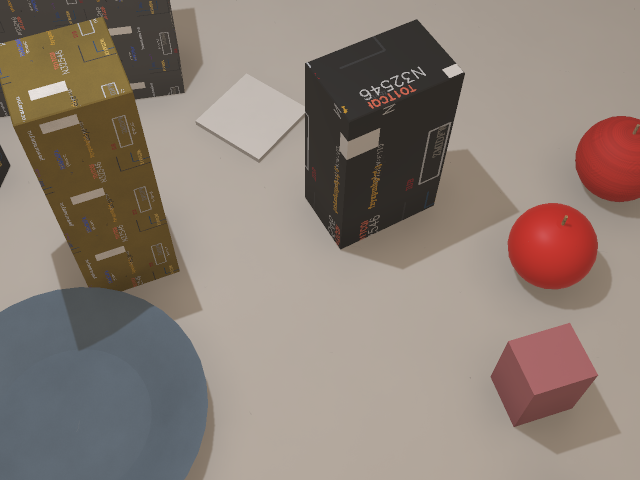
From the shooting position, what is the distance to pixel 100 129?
1.626 ft

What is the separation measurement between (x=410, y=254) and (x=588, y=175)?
0.16 m

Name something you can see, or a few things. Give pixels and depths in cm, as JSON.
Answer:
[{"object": "block", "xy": [542, 374], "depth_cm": 55.1}, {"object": "tile", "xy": [252, 117], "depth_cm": 74.6}]

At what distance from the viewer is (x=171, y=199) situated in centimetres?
70.2

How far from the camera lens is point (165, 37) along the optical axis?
2.315 feet

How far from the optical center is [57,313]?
2.041 feet

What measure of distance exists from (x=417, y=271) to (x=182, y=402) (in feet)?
0.72

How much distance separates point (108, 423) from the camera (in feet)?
1.93

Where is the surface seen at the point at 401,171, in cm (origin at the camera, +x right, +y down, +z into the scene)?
(6.3, -5.3, 62.6)

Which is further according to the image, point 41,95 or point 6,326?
point 6,326

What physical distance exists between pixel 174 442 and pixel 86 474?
6.6 cm

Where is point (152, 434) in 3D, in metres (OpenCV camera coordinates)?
(-0.122, 0.141, 0.584)

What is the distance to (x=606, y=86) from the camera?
781 mm

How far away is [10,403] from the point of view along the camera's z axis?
59.6cm

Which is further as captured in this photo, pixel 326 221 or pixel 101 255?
pixel 326 221

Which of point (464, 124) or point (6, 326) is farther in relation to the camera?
point (464, 124)

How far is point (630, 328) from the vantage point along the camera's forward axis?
2.105 ft

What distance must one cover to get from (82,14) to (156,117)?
11.9 centimetres
